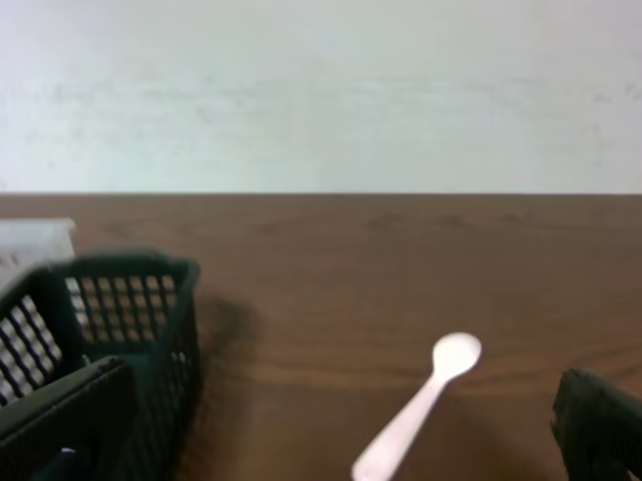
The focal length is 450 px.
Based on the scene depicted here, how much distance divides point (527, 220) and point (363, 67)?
27.1 cm

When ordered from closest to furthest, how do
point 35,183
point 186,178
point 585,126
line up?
1. point 585,126
2. point 186,178
3. point 35,183

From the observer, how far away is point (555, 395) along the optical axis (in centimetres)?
31.0

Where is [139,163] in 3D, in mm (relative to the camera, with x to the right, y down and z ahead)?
(-252, -107, 635)

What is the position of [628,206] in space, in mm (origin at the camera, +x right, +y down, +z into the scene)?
(395, -43, 553)

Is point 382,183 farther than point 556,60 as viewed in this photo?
Yes

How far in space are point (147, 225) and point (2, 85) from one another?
280 millimetres

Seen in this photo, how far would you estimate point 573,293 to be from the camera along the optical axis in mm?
408

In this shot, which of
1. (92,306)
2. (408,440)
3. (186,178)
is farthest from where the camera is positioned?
(186,178)

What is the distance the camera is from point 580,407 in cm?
8.5

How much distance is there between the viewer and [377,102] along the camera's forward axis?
0.547m

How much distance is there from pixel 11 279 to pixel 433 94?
18.11 inches

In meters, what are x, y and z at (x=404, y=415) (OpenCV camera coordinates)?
(0.058, 0.120, 0.305)

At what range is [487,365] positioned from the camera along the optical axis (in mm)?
339

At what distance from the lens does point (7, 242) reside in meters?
0.384

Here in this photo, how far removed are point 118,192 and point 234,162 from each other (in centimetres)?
19.0

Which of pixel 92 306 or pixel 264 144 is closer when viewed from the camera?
pixel 92 306

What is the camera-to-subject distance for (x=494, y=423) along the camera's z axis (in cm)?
29.5

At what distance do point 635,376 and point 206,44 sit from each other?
0.544 meters

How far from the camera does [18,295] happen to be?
1.032ft

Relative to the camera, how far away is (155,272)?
330 millimetres

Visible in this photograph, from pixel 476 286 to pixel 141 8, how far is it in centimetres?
49.1

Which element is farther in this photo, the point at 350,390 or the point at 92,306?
the point at 92,306
